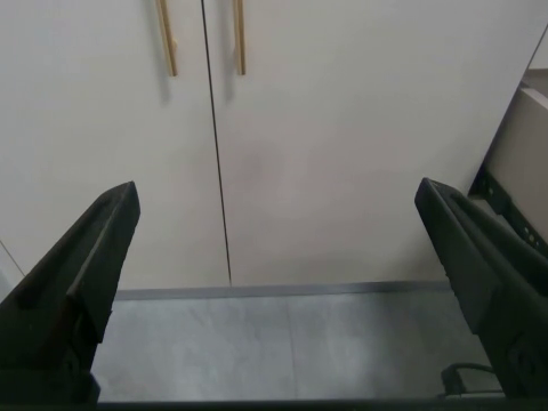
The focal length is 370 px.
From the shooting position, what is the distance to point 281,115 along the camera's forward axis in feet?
1.665

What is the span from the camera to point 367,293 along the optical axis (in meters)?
0.888

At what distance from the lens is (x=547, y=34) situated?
0.470 m

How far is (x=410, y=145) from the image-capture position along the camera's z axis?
561 mm

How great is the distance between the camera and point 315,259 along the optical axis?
2.382ft

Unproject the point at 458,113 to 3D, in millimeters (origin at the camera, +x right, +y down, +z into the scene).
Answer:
(258, -129, 532)

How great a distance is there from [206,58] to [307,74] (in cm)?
12.8

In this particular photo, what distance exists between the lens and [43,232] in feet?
1.969

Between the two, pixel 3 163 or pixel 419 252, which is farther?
pixel 419 252

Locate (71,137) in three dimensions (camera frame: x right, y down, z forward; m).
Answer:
(-0.278, -0.093, 0.492)

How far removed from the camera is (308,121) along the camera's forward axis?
20.37 inches

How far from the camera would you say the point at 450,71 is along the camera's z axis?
0.487 meters

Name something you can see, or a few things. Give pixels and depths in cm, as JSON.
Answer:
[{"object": "cabinet doors", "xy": [223, 135], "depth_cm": 51.9}]

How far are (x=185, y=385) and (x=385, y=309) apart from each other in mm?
469

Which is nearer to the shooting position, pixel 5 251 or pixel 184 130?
pixel 184 130

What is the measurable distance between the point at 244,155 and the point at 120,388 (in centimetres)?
53.2

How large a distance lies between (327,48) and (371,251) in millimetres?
408

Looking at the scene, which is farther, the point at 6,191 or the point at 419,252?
the point at 419,252
